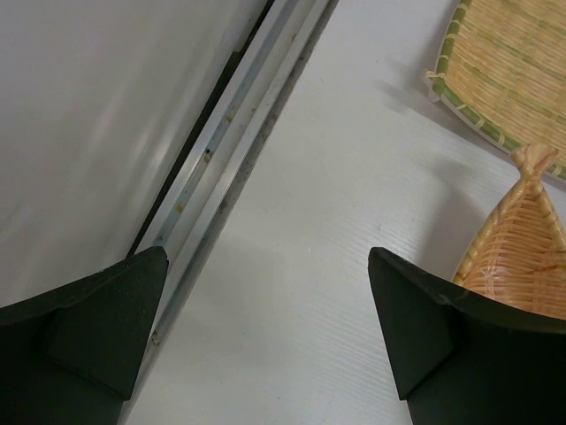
the on-screen vertical direction for getting the orange leaf plate seen at 522,257 to the yellow plate seen at 513,66 is up
Looking at the gripper, you'd find the yellow plate seen at 513,66 off to the right in this shot.
Centring the orange leaf plate seen at 522,257 horizontally in the photo means moving it to the left.
